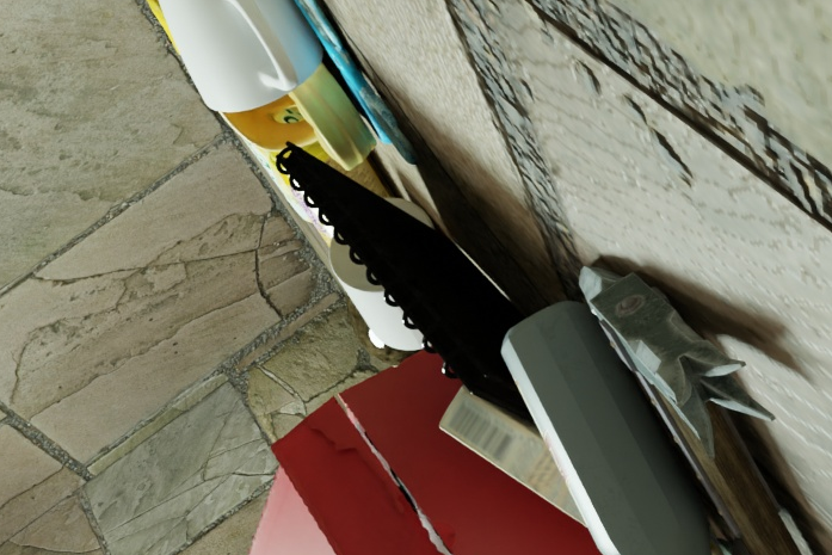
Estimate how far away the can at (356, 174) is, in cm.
85.1
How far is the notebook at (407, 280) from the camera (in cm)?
62.3
